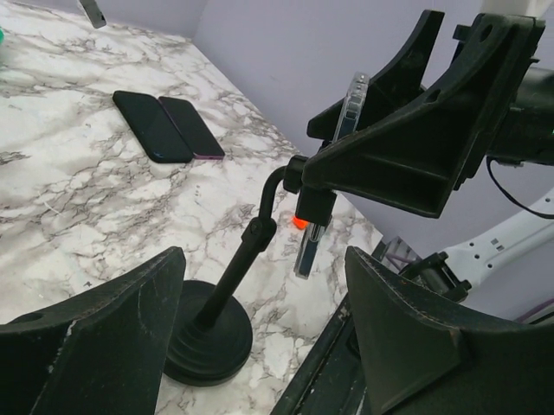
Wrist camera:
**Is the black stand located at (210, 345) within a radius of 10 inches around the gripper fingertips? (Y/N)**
Y.

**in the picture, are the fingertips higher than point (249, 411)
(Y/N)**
Y.

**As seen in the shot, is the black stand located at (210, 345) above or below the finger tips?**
Below.

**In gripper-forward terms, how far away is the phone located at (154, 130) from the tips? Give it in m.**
0.348 meters.

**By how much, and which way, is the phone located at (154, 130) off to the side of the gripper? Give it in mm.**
Left 185 millimeters.

